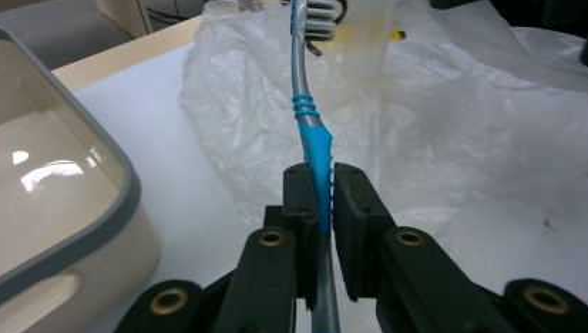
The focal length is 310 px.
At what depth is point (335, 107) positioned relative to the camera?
33.8 centimetres

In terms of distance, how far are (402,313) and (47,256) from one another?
0.16m

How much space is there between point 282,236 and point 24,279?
0.14 meters

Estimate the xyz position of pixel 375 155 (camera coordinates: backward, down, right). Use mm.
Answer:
(-307, -11, 81)

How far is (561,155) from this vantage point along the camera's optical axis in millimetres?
317

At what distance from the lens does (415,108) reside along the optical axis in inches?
14.01

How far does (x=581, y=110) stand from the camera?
36.2cm

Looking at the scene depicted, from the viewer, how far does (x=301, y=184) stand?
0.09 m

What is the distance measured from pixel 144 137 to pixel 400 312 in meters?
0.31

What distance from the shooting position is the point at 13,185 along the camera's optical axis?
0.875ft

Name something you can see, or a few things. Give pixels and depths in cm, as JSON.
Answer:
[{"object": "toothbrush", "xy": [312, 131], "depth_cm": 10.2}]

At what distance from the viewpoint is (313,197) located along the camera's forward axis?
85 millimetres

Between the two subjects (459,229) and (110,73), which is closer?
(459,229)

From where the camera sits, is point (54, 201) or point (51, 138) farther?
point (51, 138)

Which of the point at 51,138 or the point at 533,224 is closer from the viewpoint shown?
the point at 533,224

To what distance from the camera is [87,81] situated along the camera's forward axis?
0.39 metres

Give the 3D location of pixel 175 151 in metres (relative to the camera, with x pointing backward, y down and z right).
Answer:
(-0.302, -0.015, -0.115)

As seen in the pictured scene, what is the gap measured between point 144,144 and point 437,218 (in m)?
0.28
